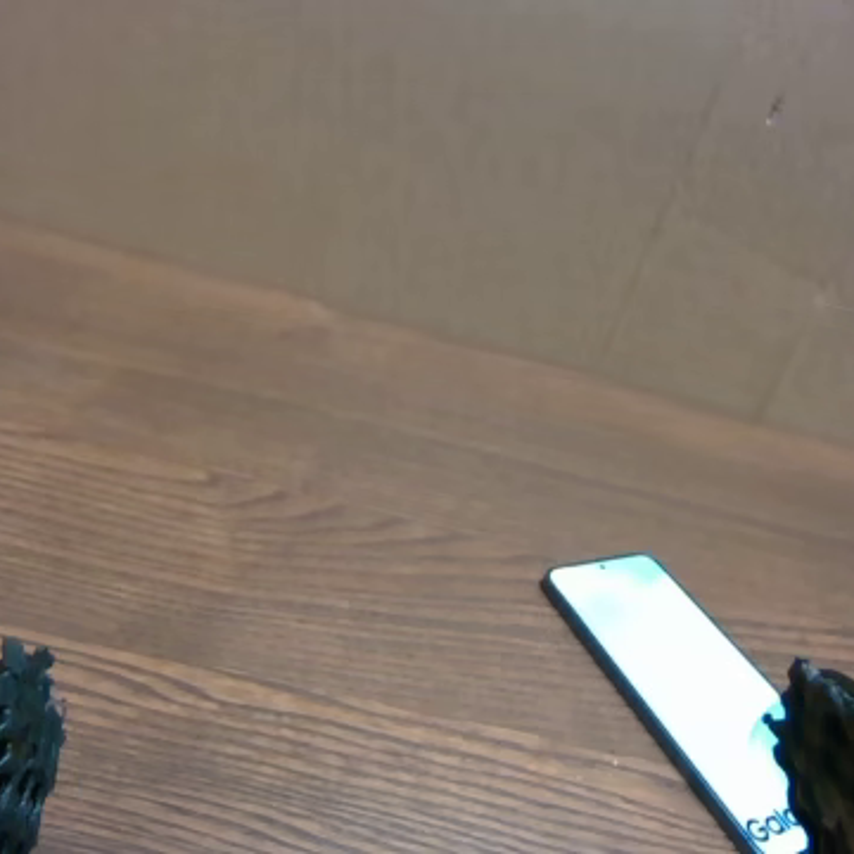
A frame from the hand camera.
Please report the distance between the fingertips and the phone at 700,696. Measure in m.

It measures 0.288 m.

